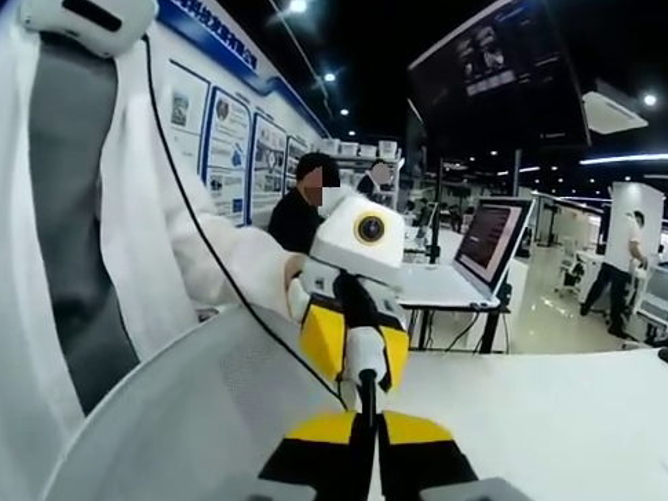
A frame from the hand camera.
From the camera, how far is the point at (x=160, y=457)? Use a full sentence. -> The point at (x=160, y=457) sits 139 mm from the camera.
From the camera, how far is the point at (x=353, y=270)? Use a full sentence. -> The point at (x=353, y=270) sits 232 mm from the camera.
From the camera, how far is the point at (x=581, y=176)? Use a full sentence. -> The point at (x=581, y=176) sits 3938 mm from the camera.
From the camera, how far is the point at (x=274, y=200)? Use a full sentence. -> The point at (x=274, y=200) sits 3181 mm from the camera.
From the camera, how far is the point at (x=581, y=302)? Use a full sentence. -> The point at (x=581, y=302) sits 2696 mm from the camera.
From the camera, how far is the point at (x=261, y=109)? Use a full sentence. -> The point at (x=261, y=109) sits 2561 mm from the camera.
